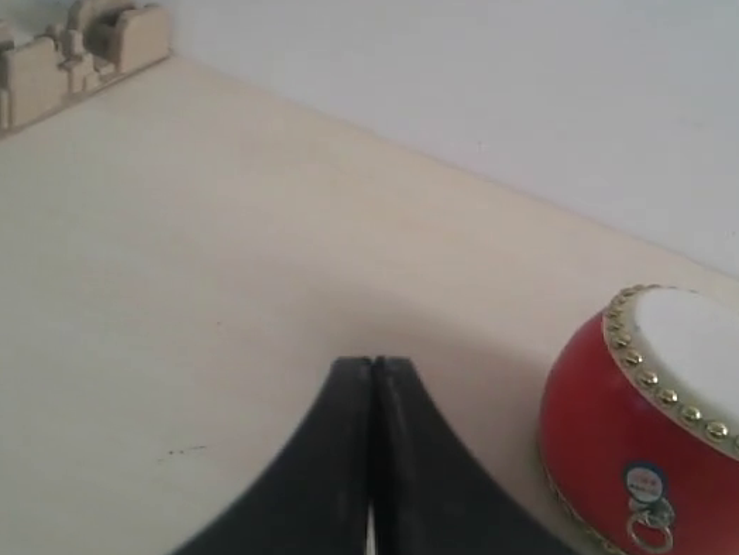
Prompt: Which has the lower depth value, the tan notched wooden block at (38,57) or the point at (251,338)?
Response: point at (251,338)

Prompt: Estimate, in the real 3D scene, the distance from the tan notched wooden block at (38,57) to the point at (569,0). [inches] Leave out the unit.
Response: 16.3

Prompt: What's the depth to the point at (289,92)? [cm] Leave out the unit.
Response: 67.9

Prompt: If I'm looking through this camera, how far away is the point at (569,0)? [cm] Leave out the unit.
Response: 56.3

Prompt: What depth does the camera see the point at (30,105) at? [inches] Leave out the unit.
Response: 19.8

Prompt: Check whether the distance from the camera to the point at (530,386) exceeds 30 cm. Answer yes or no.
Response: Yes

